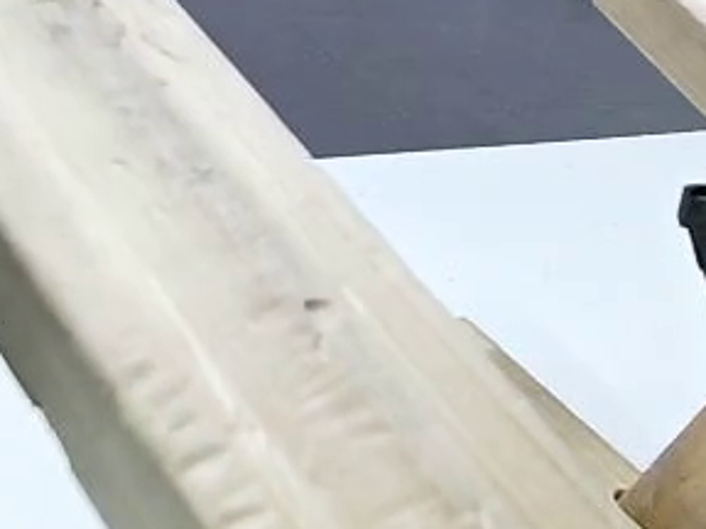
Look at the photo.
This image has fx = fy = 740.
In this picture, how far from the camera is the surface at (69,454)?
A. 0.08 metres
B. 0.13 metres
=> A. 0.08 metres
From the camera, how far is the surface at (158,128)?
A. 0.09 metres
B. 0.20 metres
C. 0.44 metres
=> A. 0.09 metres
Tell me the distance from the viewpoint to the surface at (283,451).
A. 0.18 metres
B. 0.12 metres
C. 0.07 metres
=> C. 0.07 metres
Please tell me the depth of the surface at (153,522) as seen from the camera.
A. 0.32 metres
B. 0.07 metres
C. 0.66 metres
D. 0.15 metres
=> B. 0.07 metres
